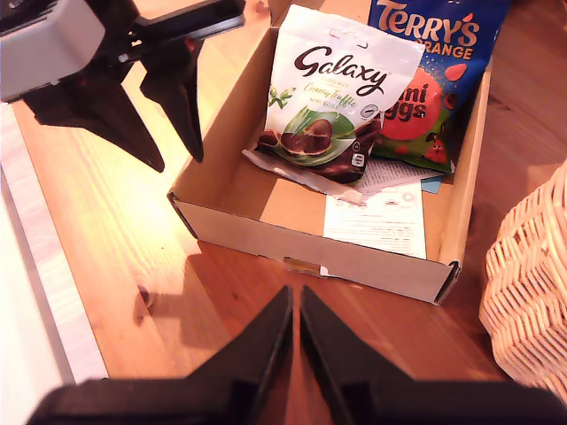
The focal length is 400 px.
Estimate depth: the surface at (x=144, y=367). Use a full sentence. The camera's distance to the surface at (x=144, y=367) comes out to 0.286 meters.
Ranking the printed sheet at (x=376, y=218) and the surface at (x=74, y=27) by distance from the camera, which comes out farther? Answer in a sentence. In terms of distance to the camera, between the printed sheet at (x=376, y=218) and the surface at (x=74, y=27) the larger belongs to the printed sheet at (x=376, y=218).
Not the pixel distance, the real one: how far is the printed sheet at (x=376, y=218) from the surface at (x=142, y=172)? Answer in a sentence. From the printed sheet at (x=376, y=218) to the surface at (x=142, y=172) it is 0.221 meters.
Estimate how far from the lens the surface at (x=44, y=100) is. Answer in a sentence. From where the picture was taken, the surface at (x=44, y=100) is about 0.230 meters away.
